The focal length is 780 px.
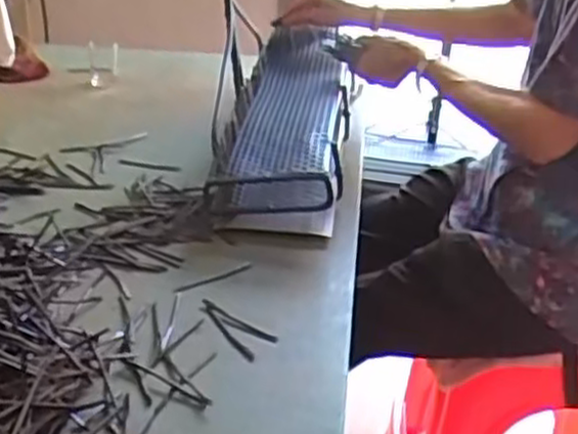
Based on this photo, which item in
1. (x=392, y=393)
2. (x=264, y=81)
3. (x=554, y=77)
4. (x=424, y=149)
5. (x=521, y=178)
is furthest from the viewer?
(x=424, y=149)

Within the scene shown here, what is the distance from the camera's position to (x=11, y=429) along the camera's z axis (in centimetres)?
58.1

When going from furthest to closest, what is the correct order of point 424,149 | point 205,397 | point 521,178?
1. point 424,149
2. point 521,178
3. point 205,397

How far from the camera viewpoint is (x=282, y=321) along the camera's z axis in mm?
794

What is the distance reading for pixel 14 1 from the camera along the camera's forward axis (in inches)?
96.43

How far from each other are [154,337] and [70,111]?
704 millimetres

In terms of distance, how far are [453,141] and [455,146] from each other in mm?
22

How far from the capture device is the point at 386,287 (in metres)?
1.018

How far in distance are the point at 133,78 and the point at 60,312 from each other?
797 millimetres

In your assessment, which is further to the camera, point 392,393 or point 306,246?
point 392,393

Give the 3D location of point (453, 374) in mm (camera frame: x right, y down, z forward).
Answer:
(218, 210, 1089)

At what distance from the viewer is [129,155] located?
1169 millimetres

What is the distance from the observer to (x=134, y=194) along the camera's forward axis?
1035 millimetres

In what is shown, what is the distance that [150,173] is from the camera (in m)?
1.117

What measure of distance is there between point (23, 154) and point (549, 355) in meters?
0.787

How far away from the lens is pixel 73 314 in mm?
778

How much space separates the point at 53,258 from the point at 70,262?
1.9 cm

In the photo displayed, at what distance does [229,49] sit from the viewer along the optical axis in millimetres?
1186

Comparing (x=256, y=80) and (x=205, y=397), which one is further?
(x=256, y=80)

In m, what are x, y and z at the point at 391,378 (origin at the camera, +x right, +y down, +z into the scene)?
(0.185, 0.296, 1.486)

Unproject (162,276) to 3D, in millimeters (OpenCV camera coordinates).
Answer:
(-141, 67, 864)

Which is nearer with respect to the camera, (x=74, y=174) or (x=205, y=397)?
(x=205, y=397)

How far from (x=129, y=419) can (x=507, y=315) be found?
0.520 meters
